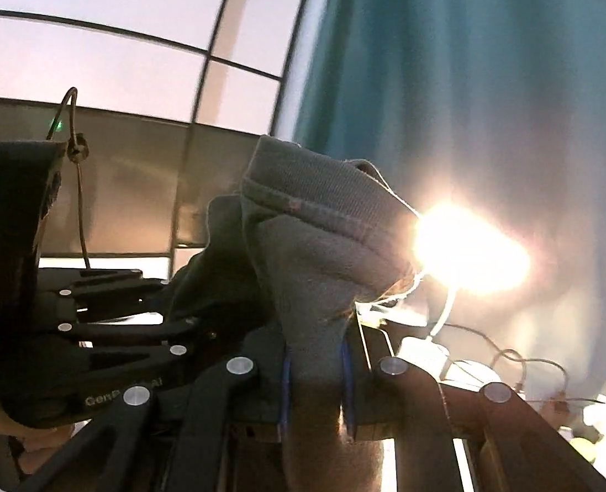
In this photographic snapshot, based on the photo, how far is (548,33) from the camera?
0.345m

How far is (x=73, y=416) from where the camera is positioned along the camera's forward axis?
9.3 cm

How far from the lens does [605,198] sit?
1.089ft

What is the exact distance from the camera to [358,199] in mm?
99

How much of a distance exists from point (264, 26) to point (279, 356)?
666mm

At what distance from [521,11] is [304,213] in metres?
0.576

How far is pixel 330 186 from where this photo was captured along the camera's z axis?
0.099 metres

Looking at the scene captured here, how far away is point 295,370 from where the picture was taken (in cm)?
8.9

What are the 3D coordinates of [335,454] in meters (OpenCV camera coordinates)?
(0.009, 0.063, 0.088)

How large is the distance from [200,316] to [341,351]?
0.271 feet

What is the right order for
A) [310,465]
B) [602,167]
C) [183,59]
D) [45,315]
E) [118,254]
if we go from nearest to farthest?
[310,465], [45,315], [602,167], [183,59], [118,254]

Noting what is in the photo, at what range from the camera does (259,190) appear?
4.11 inches

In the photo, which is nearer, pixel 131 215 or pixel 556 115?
pixel 556 115

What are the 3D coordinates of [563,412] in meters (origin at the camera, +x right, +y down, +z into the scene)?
(0.413, 0.286, 0.382)

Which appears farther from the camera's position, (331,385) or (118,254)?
(118,254)

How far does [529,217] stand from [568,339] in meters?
0.211

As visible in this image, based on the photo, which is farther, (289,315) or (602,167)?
(602,167)

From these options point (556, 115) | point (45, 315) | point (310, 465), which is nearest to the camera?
point (310, 465)

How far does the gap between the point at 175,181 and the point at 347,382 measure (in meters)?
0.556

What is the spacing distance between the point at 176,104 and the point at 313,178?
1.659 feet

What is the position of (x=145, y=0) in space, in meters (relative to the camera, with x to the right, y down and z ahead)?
(-0.255, -0.374, 0.388)

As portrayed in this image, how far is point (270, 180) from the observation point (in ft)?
0.339

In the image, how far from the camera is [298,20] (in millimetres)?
611
